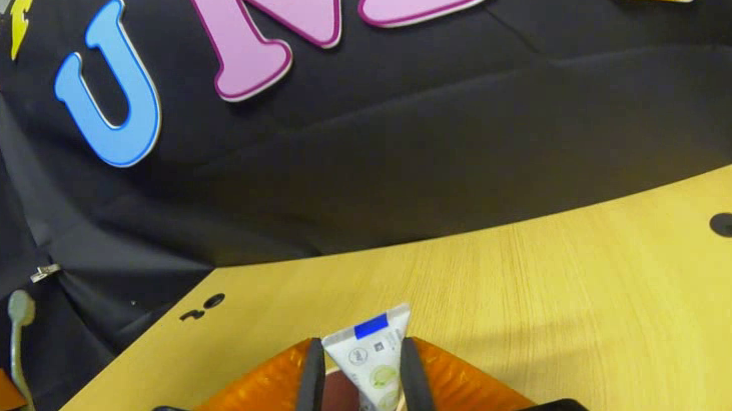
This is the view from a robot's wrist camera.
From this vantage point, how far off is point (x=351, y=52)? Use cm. 32.0 cm
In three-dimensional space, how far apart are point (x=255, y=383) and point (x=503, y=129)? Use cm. 35.9 cm
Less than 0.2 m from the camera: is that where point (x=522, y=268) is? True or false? false
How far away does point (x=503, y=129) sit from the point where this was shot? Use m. 0.340 m
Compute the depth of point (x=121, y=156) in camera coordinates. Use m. 0.485 m
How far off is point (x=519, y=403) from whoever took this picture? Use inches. 3.0 in
